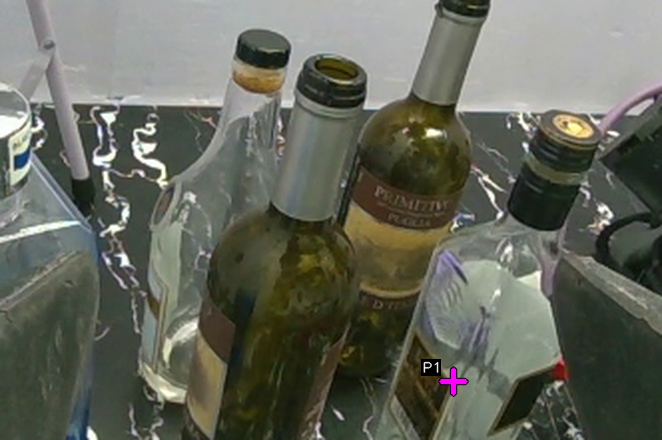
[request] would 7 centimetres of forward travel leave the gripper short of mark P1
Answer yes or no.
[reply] yes
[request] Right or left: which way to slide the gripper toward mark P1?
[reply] right
